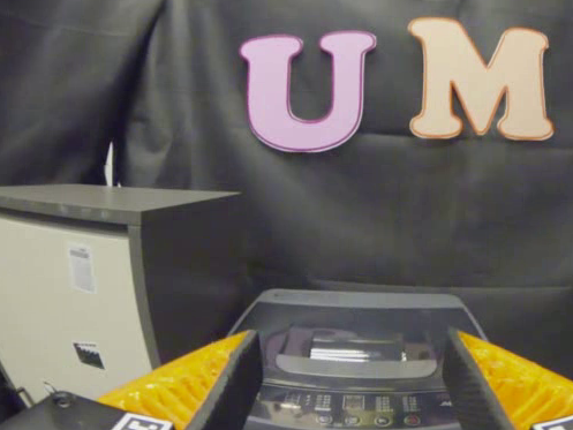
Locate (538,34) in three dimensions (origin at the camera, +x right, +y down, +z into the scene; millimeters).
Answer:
(515, -443, 579)

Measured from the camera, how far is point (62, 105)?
2.112 ft

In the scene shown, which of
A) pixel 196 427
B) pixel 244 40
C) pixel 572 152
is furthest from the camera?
pixel 244 40

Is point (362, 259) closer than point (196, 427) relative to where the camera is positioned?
No

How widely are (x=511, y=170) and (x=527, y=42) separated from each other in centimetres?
32.6

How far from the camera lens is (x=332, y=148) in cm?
70.1

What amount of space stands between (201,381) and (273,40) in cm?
75.6

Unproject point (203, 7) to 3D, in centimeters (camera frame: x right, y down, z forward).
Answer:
(-22.1, -53.5, 73.9)

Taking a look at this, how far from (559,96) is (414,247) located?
1.565 ft

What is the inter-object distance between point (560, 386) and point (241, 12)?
2.878 feet

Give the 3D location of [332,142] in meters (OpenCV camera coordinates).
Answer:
(0.084, -0.157, 0.696)

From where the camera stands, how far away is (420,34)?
2.083 ft

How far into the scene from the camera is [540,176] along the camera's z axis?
61.0 centimetres

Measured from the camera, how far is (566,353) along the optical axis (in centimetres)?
61.9

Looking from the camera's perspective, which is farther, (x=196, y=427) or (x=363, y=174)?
(x=363, y=174)

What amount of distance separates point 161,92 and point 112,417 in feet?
2.660

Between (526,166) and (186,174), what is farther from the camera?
(186,174)

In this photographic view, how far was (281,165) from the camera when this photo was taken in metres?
0.731

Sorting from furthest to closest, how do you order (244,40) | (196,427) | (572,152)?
(244,40), (572,152), (196,427)

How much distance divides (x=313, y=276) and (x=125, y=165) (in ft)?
1.619

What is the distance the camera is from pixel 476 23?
0.610 metres

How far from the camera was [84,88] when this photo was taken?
68.2cm

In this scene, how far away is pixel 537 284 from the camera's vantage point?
2.060 feet
